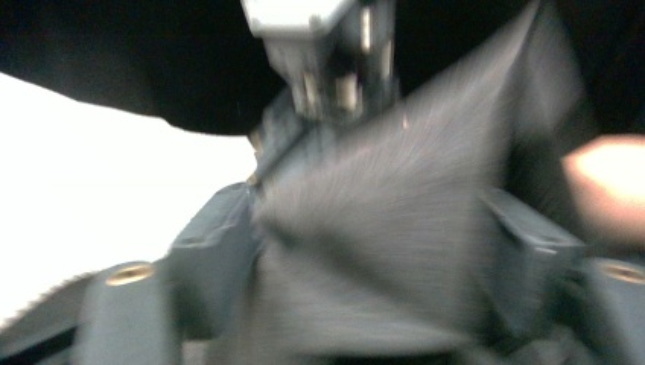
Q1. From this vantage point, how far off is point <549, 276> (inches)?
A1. Looks like 2.8 in.

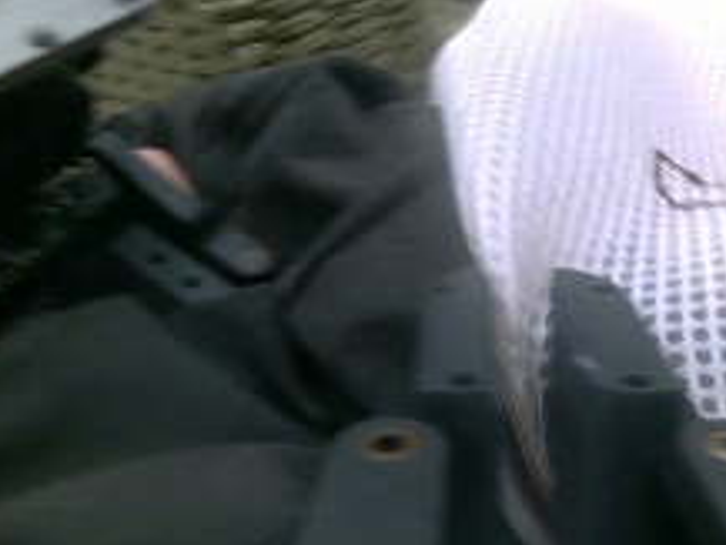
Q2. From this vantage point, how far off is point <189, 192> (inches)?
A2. Looks like 7.1 in.

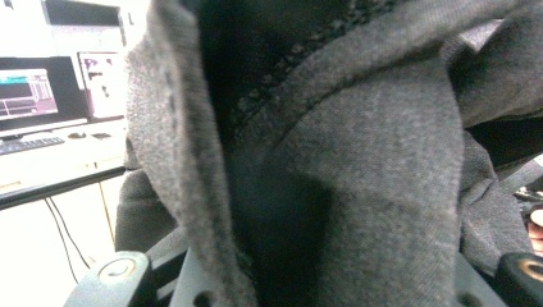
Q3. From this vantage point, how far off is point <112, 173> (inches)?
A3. Looks like 38.6 in.

